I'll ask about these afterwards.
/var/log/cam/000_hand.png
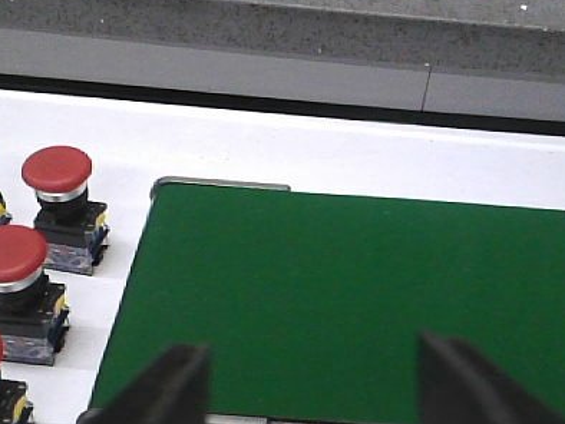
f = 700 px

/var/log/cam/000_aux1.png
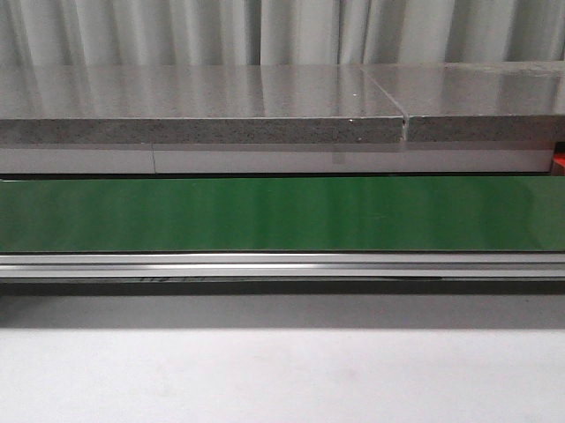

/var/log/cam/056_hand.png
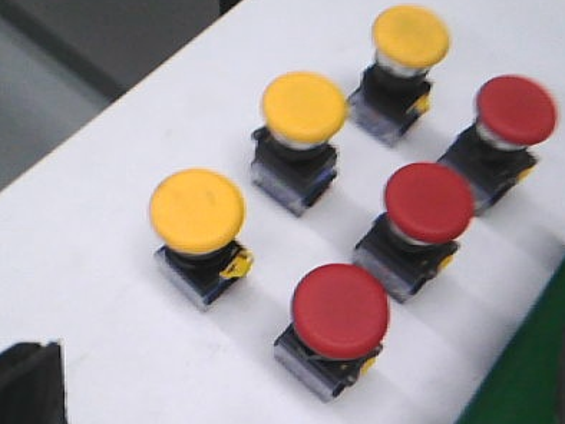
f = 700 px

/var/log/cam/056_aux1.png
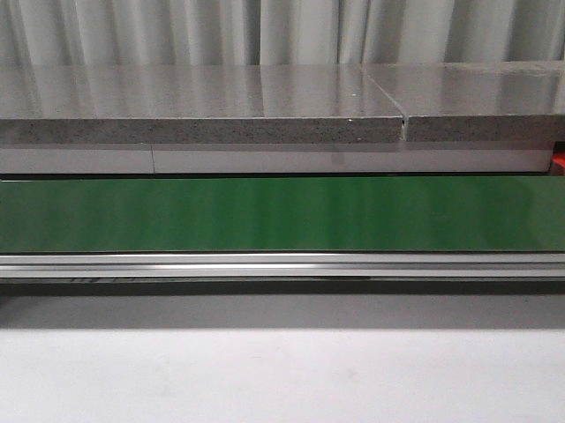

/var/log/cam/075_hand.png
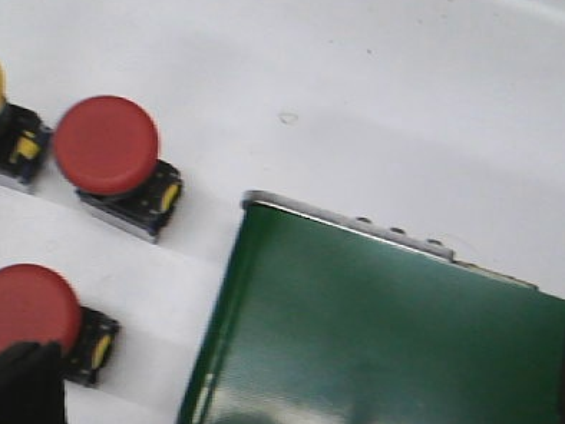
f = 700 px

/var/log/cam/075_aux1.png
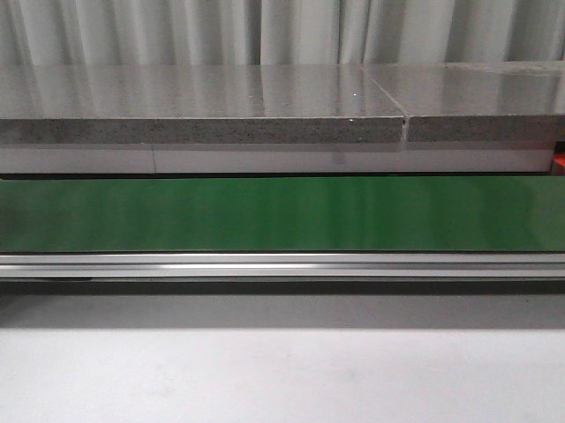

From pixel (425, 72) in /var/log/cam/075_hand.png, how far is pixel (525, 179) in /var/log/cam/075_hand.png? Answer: approximately 0.074 meters
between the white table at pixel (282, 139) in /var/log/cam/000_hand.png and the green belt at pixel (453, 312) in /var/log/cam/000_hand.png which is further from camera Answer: the white table
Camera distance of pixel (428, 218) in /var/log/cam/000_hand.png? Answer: approximately 0.394 meters
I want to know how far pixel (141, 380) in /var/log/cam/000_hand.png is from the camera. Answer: approximately 0.103 meters
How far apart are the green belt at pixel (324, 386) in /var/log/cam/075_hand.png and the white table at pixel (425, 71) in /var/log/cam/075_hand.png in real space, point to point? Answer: approximately 0.184 meters
